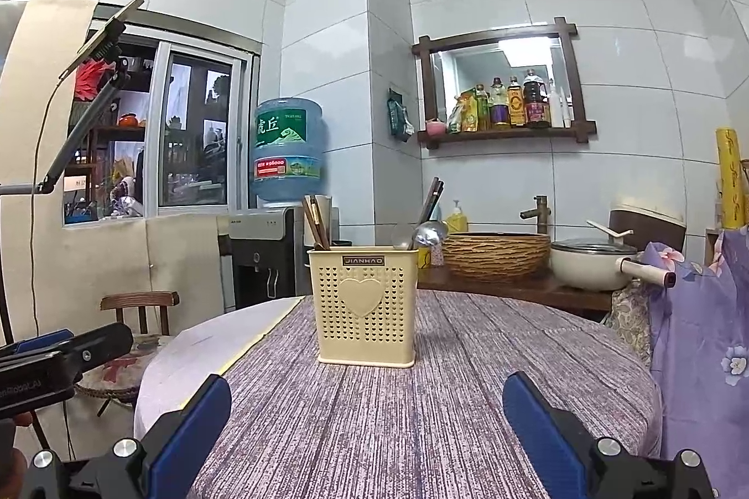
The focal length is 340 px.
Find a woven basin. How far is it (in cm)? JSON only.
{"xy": [490, 257], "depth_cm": 96.6}
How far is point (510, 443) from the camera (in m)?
0.258
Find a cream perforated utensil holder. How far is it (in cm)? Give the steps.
Pixel: (364, 287)
Edges: (314, 307), (414, 307)
Apparent size = 414 − 314 = 100 px
Physical size ≈ 13.2 cm
Depth = focal length × physical size ÷ apparent size = 340 × 13.2 ÷ 100 = 44.9 cm
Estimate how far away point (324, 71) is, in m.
1.220
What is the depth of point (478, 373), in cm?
41.0
